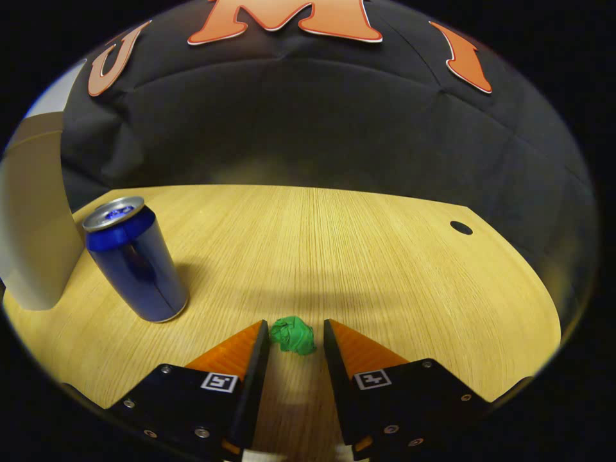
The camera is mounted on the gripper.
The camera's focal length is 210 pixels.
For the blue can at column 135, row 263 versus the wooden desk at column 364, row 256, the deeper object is the wooden desk.
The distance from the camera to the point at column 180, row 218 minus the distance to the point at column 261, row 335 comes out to 6.7 in.
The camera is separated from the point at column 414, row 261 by 9.3 in.
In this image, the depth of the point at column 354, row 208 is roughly 13.8 in.
